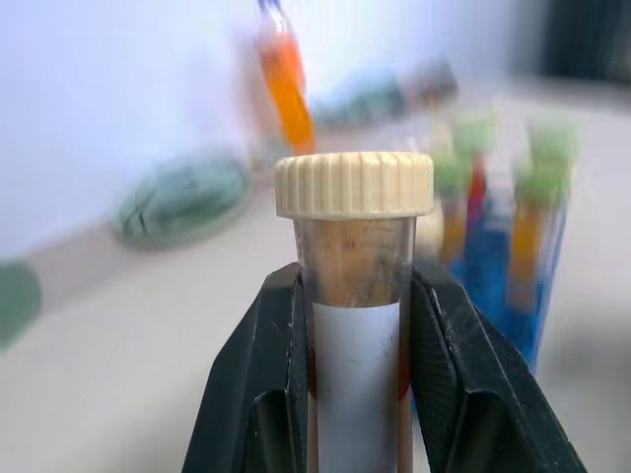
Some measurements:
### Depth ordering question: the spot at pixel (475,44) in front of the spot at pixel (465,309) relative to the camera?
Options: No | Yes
No

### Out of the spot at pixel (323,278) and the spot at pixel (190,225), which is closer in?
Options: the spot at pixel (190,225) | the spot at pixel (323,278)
the spot at pixel (323,278)

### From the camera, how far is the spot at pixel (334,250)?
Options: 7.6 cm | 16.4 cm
7.6 cm

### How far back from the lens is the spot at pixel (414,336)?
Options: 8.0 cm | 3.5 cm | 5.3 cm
8.0 cm

